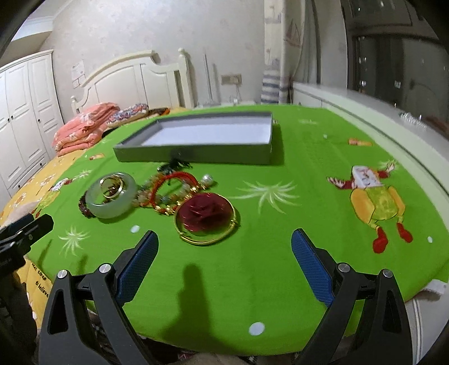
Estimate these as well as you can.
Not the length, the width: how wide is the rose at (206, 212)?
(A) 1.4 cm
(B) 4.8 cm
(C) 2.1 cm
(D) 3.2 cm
B
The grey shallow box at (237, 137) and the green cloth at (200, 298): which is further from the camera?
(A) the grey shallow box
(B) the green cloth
A
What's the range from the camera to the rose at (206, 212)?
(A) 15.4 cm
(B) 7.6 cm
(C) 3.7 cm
A
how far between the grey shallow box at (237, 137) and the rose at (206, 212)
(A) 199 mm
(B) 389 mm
A
